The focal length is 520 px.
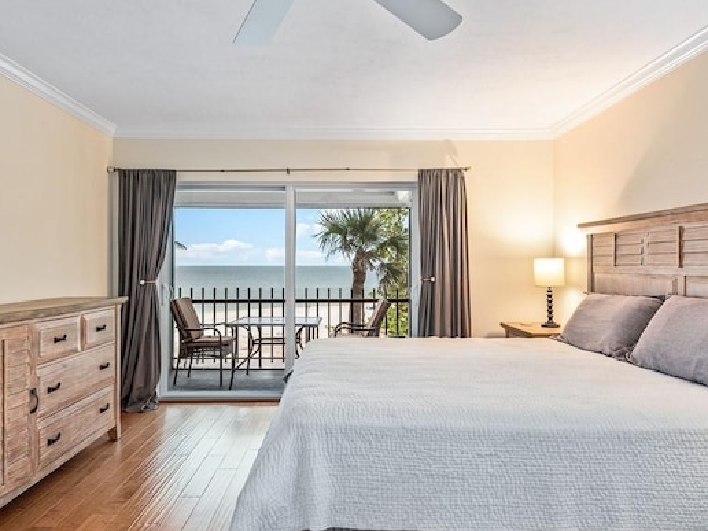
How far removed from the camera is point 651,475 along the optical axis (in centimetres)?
183

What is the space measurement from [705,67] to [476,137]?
204 centimetres

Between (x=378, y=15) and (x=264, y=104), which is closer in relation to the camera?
(x=378, y=15)

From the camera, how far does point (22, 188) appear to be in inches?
133

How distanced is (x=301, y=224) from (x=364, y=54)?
83.8 inches

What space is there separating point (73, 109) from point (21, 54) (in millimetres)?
943

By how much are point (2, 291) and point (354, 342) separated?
2.18m

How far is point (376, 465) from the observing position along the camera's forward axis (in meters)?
1.85

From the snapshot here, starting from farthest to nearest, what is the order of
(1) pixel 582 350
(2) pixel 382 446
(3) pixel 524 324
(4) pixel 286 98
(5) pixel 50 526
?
(3) pixel 524 324
(4) pixel 286 98
(1) pixel 582 350
(5) pixel 50 526
(2) pixel 382 446

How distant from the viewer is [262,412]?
4.41 m

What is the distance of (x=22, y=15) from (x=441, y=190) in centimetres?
325

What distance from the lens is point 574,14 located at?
258cm

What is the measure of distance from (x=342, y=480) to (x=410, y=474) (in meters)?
0.24

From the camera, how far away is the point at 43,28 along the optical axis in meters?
2.71

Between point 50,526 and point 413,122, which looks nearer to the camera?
point 50,526

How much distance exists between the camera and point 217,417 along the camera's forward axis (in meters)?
4.24

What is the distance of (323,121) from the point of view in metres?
4.46

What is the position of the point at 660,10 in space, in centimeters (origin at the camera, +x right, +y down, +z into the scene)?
(150, -125, 255)

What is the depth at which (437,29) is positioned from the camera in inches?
85.4

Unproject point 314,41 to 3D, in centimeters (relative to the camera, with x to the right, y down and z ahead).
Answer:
(-22, -125, 289)

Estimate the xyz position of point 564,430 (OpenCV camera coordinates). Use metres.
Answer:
(0.75, 0.59, 1.87)

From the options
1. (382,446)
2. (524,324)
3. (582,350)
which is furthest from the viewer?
(524,324)

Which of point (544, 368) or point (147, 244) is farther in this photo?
point (147, 244)
